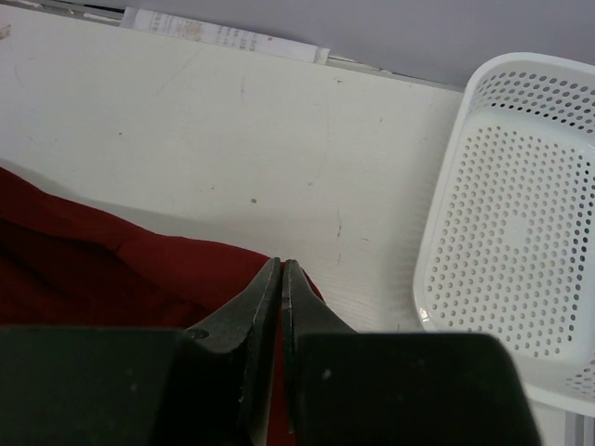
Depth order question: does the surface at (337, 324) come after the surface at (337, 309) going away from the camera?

no

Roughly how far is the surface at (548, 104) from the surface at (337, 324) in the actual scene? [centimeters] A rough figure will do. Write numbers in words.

fifty centimetres

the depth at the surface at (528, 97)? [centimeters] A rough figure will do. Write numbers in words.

forty-four centimetres

